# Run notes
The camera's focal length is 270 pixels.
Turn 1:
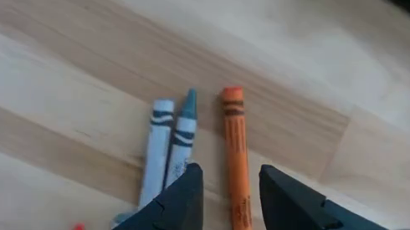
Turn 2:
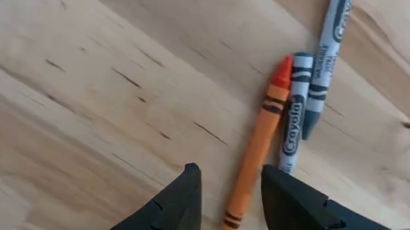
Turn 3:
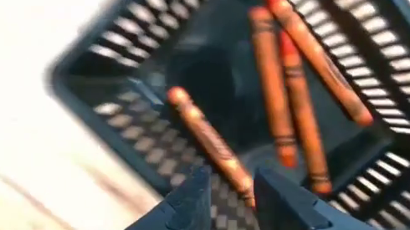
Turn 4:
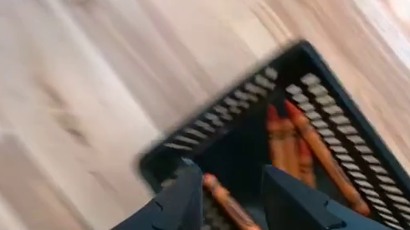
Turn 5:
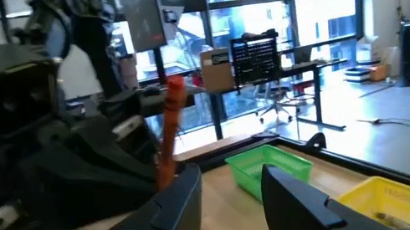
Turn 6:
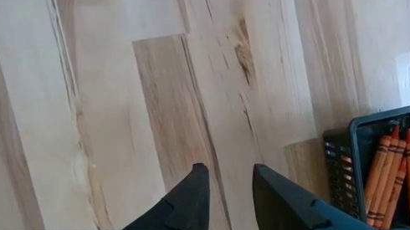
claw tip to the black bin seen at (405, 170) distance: 8 in
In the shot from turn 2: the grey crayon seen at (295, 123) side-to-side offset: Right by 1 in
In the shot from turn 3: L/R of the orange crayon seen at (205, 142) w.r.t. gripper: Left
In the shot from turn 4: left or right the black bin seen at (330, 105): Right
